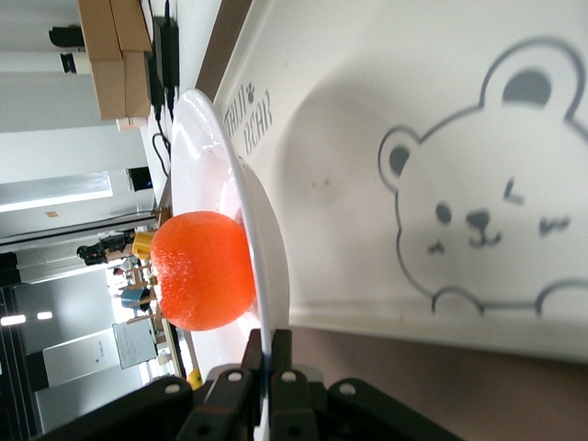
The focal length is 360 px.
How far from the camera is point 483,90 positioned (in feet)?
0.47

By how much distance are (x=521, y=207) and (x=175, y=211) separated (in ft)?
0.79

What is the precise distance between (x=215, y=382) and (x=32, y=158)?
3181 millimetres

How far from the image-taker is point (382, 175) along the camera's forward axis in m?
0.21

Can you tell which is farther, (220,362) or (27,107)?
(27,107)

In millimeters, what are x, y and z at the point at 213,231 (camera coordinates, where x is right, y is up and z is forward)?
(-46, -5, 199)

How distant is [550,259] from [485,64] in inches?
3.16

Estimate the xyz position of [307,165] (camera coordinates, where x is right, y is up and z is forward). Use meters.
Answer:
(0.008, 0.044, 0.279)

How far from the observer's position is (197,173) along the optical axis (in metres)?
0.24

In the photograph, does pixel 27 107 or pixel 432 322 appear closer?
pixel 432 322

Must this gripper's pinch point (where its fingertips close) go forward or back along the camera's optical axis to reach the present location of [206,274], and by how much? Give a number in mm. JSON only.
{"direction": "forward", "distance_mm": 23}

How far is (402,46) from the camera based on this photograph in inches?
6.92

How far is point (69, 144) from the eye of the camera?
260.6cm

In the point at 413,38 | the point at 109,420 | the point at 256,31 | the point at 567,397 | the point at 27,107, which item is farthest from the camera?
the point at 27,107

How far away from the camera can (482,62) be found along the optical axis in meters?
0.14

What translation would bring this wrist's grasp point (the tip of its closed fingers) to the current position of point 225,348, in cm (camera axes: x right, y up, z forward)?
(-3.9, -2.9, 8.6)

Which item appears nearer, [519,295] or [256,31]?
[519,295]

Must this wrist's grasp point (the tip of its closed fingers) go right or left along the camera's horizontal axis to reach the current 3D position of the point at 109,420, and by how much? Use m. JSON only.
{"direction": "left", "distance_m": 0.040}

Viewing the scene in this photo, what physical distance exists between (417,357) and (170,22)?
2.062 ft

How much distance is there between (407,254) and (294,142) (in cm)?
13.8

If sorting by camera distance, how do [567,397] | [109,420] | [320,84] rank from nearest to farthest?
[109,420] → [567,397] → [320,84]

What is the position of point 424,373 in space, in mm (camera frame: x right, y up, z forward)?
(76, -90, 209)

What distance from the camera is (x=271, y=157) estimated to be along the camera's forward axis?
336 mm

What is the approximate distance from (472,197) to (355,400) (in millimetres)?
103

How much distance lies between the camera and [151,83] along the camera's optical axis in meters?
0.78

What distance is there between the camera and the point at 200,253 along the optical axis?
0.19 meters

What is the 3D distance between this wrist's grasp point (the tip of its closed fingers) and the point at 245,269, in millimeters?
54
